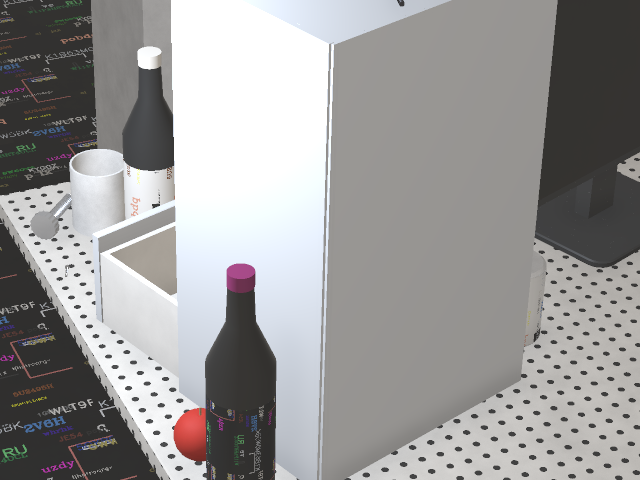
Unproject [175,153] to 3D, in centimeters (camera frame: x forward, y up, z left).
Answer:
(209.0, 9.6, 16.1)

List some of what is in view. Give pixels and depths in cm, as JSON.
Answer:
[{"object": "mug", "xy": [97, 190], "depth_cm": 252.1}, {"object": "bottle", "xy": [240, 389], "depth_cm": 197.5}]

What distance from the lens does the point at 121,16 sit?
3754 mm

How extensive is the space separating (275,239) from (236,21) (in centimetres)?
24.0

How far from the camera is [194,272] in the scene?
2146 millimetres

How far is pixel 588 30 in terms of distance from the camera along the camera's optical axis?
240.4 cm

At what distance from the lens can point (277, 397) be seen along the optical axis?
2105 mm

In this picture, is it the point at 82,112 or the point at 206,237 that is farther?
the point at 82,112

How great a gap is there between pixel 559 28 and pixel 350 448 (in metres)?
0.614

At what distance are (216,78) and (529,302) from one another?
1.834 ft

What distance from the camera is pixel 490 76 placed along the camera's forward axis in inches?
79.07

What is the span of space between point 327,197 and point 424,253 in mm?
191

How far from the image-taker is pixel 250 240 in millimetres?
2038

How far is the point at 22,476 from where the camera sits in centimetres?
329.1

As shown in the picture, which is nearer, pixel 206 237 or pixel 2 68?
pixel 206 237

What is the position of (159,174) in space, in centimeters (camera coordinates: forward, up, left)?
(242.2, 8.4, 20.7)

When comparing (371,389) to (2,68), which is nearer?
(371,389)

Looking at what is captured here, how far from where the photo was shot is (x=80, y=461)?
131.10 inches
